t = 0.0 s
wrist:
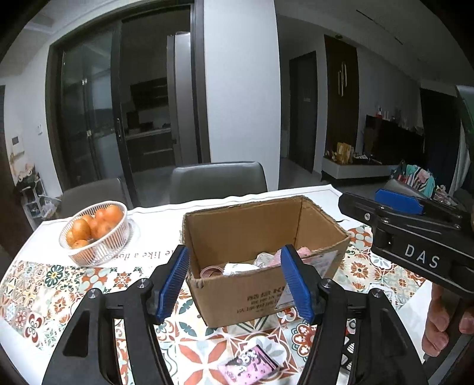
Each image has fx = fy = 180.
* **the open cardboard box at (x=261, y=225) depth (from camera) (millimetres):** 344
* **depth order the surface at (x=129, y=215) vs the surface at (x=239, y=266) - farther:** surface at (x=129, y=215)
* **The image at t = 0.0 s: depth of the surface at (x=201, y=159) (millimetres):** 1397
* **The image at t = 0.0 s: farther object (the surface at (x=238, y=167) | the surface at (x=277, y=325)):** surface at (x=238, y=167)
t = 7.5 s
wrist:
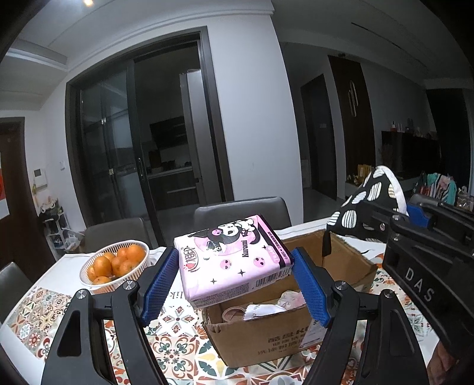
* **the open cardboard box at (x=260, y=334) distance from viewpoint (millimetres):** 167
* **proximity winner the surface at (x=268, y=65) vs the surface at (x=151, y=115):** surface at (x=268, y=65)
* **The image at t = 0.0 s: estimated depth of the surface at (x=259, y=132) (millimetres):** 1359
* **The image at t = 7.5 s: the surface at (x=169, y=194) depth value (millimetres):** 3263
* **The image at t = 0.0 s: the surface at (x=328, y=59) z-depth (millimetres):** 1678
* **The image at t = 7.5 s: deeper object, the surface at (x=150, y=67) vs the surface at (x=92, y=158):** surface at (x=150, y=67)
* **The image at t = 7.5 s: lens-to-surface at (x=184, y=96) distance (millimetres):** 1414
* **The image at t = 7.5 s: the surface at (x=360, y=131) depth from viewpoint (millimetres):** 2039
